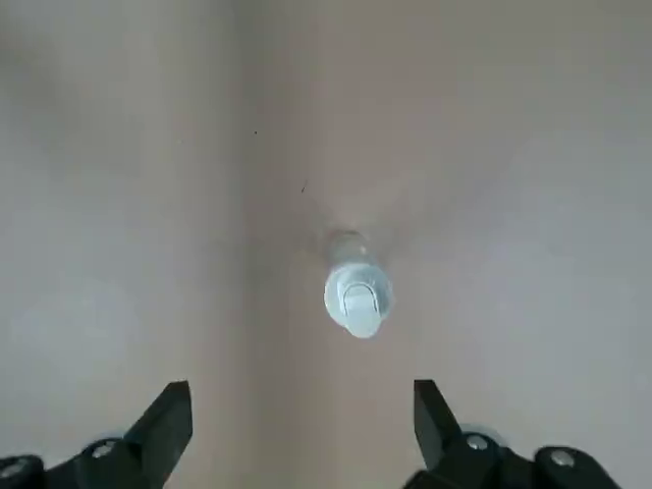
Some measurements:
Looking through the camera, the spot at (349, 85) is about 520 mm away.
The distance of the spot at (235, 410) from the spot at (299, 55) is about 518 mm.
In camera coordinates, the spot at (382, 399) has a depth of 591 mm.
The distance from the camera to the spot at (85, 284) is 574 mm.
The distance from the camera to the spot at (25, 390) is 604 mm.
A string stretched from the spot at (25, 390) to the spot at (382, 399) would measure 548 mm.
